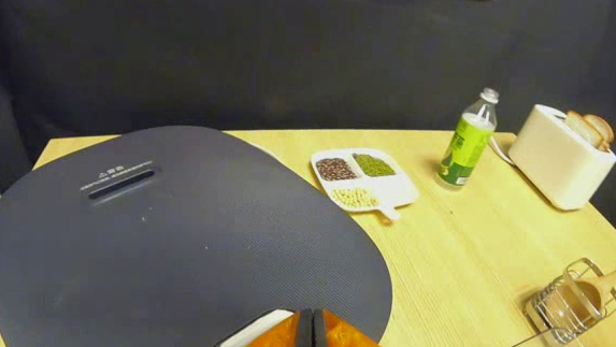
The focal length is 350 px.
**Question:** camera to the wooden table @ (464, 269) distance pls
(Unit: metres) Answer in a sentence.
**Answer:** The picture puts the wooden table @ (464, 269) at a depth of 0.427m.

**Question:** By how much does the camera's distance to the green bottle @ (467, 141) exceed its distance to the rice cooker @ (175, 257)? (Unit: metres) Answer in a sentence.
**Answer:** Relative to the rice cooker @ (175, 257), the green bottle @ (467, 141) is further back by 0.348m.

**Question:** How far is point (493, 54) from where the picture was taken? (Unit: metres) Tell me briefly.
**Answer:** From the viewpoint of this photo, point (493, 54) is 0.691m away.

